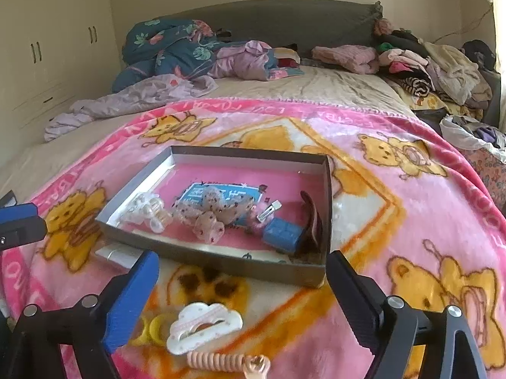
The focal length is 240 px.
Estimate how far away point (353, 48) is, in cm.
129.8
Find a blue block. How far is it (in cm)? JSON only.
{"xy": [281, 234], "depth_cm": 25.9}
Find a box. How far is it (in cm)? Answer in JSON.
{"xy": [279, 173], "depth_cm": 40.1}
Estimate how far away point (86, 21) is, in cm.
165.9
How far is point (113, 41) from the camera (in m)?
2.171
